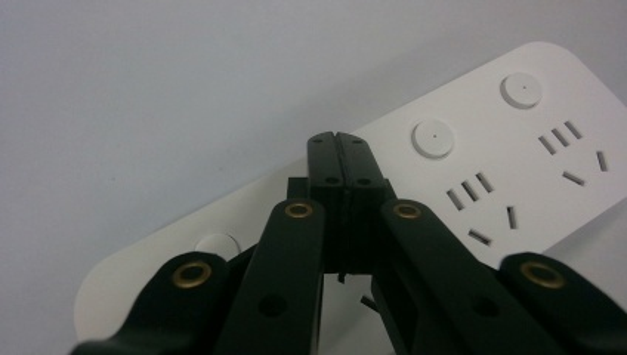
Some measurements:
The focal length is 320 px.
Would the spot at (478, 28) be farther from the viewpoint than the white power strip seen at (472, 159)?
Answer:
yes
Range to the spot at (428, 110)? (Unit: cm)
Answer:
It's 11.9 cm away.
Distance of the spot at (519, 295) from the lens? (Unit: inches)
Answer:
Its depth is about 2.3 in.
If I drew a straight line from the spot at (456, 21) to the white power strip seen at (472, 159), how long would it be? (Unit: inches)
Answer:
Close to 3.9 in.
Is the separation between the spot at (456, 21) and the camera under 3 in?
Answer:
no
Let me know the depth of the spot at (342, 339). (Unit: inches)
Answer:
Somewhere near 3.7 in.
